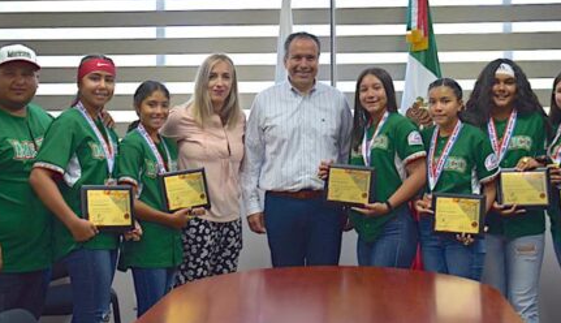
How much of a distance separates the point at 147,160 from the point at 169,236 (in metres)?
0.37

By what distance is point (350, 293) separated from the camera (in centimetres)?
300

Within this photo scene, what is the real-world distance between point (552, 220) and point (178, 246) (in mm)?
1773

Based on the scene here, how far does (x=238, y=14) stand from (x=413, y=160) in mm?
2020

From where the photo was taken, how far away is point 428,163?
4229mm

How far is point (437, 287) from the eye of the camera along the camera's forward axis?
10.2ft

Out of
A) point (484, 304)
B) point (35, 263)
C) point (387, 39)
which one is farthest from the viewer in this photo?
point (387, 39)

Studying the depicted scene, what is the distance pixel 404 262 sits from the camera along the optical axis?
4197mm

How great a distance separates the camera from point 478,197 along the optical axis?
3.81 metres

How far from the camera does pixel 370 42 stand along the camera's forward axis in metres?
5.64

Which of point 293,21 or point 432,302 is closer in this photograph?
point 432,302

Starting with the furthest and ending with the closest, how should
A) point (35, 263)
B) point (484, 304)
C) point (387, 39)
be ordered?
point (387, 39) > point (35, 263) > point (484, 304)

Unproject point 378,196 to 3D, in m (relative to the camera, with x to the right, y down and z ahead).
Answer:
(0.47, 0.16, 4.18)

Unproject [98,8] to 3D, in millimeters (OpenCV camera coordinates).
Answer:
(-1196, -1006, 5788)

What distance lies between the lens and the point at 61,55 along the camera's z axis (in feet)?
19.0

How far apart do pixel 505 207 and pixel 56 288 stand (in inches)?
98.8

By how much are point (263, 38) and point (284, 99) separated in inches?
56.6

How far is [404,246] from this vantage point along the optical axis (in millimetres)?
4183

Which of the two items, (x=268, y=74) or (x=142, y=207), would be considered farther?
(x=268, y=74)

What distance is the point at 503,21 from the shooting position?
5548 millimetres

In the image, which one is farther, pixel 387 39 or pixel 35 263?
pixel 387 39

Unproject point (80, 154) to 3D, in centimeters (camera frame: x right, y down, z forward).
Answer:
(-87, -3, 383)

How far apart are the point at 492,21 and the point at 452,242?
6.55 feet
